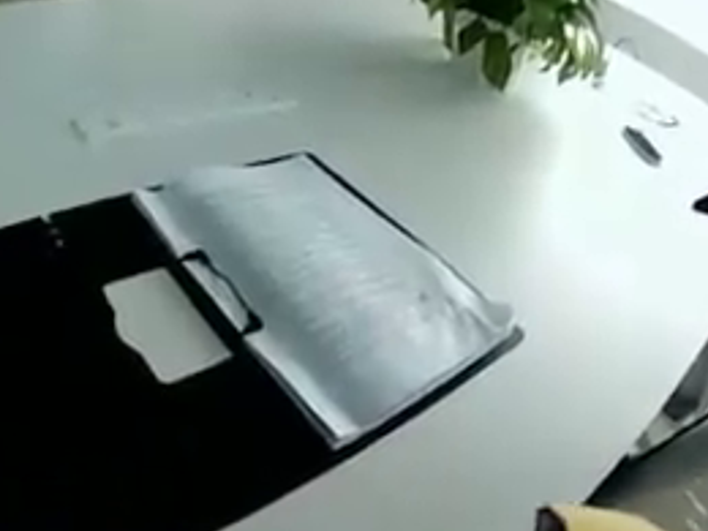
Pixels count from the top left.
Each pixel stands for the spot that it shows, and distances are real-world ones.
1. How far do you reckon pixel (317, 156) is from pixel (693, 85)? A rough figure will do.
Around 84 in.
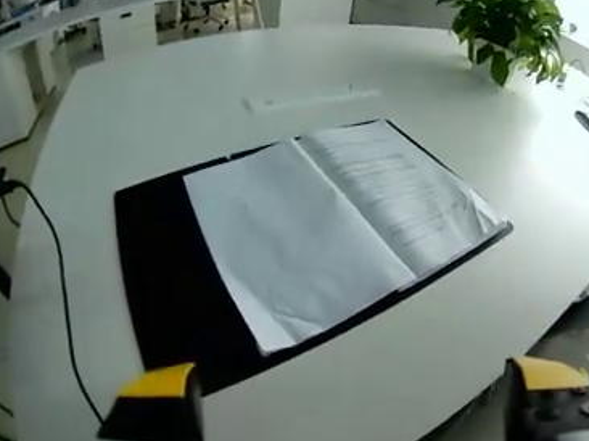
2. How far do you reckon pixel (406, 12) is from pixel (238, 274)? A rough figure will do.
Around 133 in.
